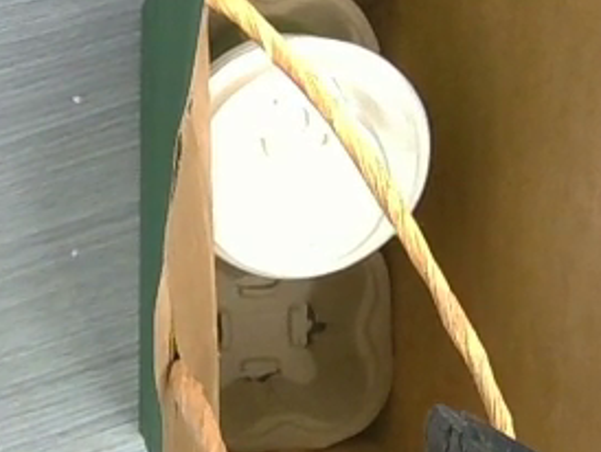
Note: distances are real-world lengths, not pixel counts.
line length the spot at x=139, y=88 to the spot at x=95, y=1: 1.8 inches
depth of the spot at x=499, y=1: 12.0 inches
the spot at x=36, y=321 camera range: 15.8 inches
z offset the spot at x=40, y=308 from the spot at x=290, y=238: 4.2 inches
